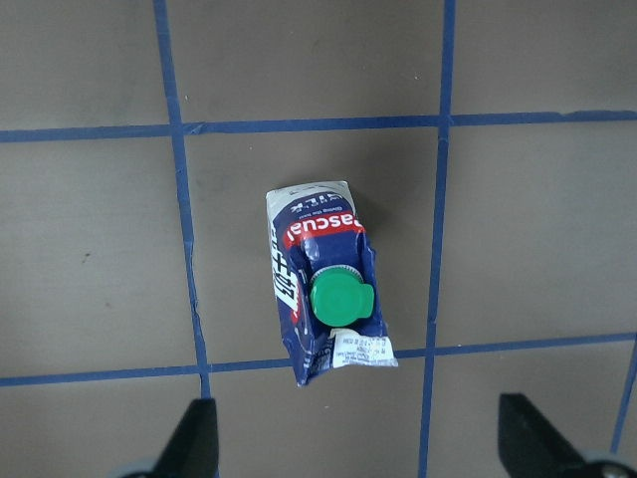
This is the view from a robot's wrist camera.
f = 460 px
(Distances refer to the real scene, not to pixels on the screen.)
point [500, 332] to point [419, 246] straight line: 138 millimeters
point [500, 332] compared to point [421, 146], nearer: Point [421, 146]
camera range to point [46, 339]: 449 millimeters
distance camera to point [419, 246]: 454 millimeters
